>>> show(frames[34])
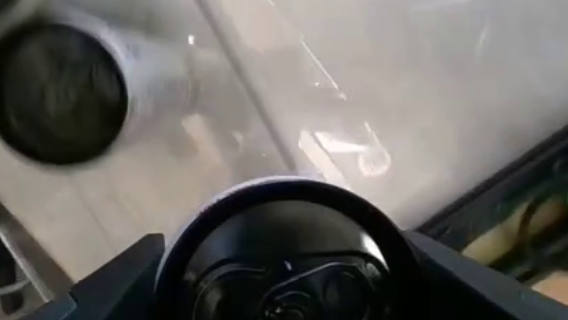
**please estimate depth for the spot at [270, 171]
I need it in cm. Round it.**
33 cm

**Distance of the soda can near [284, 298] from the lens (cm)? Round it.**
8 cm

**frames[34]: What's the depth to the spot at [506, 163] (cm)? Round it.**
33 cm

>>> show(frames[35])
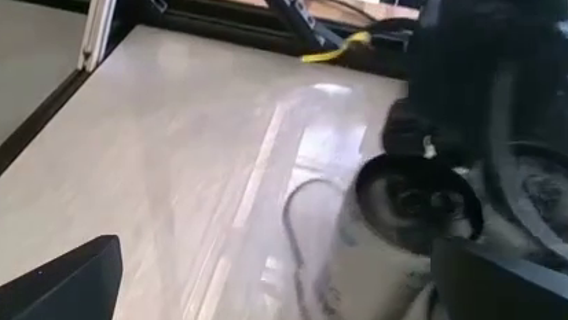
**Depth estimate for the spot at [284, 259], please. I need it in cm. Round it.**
35 cm

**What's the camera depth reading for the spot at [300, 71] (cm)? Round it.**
52 cm

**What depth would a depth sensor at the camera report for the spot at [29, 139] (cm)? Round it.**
40 cm

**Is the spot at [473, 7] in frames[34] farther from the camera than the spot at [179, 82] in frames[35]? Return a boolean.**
false

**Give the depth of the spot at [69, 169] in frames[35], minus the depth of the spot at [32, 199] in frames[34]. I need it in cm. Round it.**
5 cm

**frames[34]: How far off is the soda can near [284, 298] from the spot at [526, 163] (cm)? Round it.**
29 cm

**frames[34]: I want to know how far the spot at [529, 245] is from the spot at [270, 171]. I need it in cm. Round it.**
19 cm

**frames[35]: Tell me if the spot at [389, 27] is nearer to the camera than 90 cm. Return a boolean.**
true

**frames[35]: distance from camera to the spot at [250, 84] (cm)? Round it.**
50 cm

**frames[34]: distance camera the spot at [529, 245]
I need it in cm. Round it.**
32 cm

